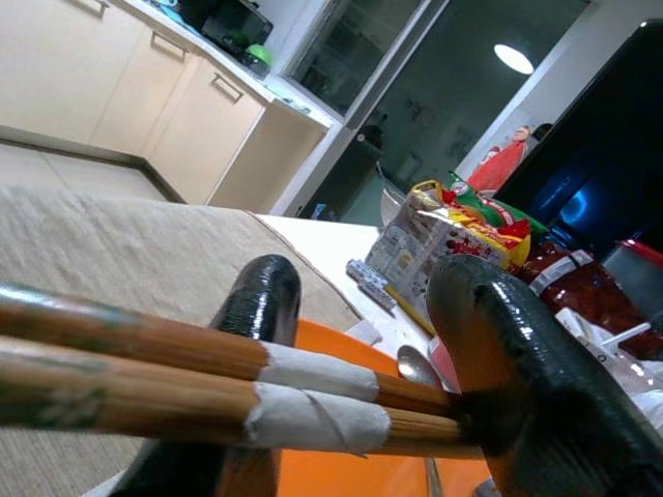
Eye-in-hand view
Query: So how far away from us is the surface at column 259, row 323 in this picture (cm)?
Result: Approximately 7.0 centimeters.
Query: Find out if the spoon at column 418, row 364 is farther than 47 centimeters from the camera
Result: No.
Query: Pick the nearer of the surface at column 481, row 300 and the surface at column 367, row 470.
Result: The surface at column 481, row 300.
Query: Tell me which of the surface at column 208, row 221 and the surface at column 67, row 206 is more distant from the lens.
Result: The surface at column 208, row 221.
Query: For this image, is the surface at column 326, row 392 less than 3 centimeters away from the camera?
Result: No.
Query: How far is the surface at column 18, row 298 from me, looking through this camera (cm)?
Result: Approximately 4.5 centimeters.
